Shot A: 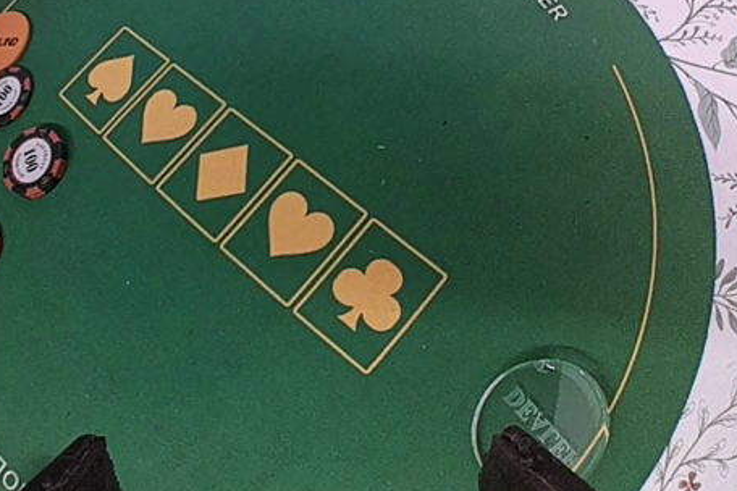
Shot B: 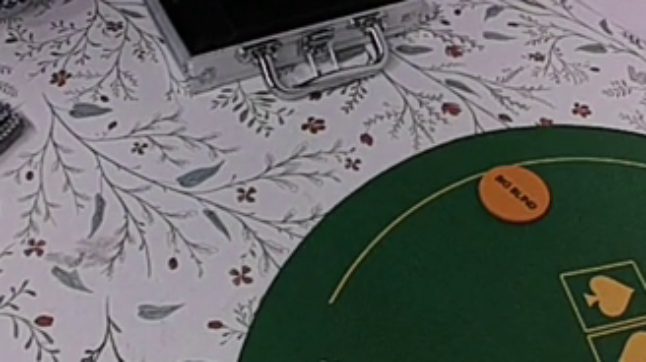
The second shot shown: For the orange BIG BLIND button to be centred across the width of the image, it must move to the left.
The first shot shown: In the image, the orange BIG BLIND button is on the left.
